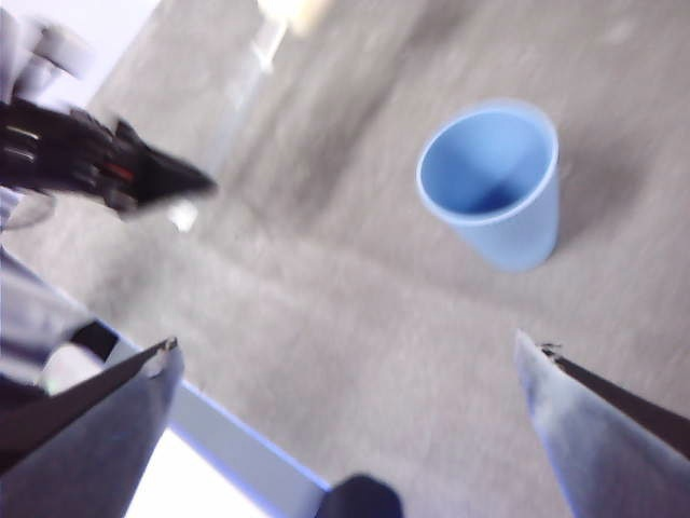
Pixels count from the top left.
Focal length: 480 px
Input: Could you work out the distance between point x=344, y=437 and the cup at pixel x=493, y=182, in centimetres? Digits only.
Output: 22.1
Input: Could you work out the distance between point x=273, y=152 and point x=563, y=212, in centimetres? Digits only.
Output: 30.9
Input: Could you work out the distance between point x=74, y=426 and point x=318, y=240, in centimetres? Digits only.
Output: 37.6
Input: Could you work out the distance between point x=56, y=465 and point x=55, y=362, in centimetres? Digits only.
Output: 56.8
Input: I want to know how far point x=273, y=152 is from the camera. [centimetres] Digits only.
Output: 53.3
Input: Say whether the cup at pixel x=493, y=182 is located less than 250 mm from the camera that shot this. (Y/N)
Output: N
